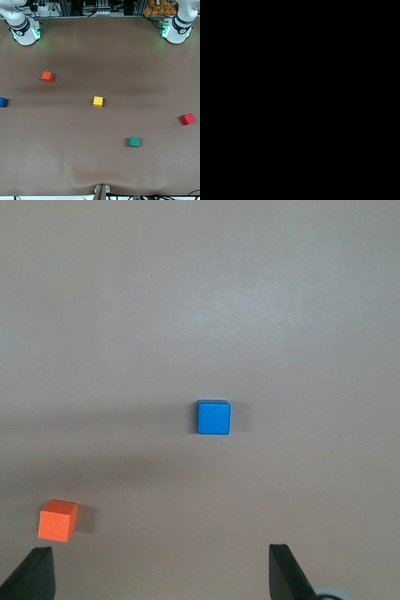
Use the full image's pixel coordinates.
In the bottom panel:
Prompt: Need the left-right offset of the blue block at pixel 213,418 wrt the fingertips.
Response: Right 5.7 centimetres.

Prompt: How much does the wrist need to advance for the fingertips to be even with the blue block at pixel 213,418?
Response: 41.2 centimetres.

